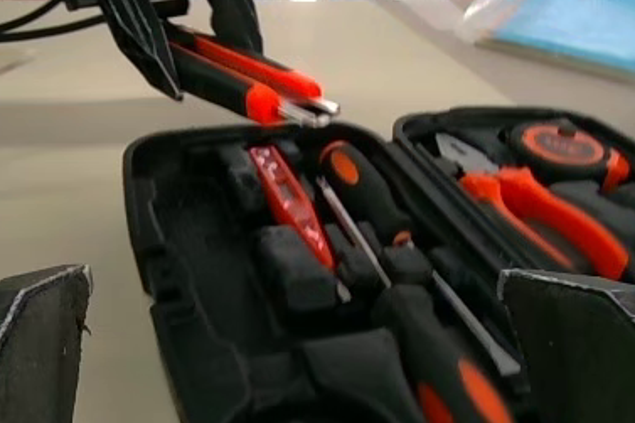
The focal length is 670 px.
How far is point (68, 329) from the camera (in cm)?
9.1
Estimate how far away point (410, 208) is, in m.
0.307
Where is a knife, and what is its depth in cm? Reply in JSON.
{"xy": [248, 76], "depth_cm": 32.5}
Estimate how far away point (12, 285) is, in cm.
8.1
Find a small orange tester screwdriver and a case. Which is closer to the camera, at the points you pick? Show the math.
Small orange tester screwdriver: at (278, 201), depth ≈ 29.7 cm
Case: at (229, 305), depth ≈ 26.2 cm
Depths: 26.2 < 29.7
Answer: case
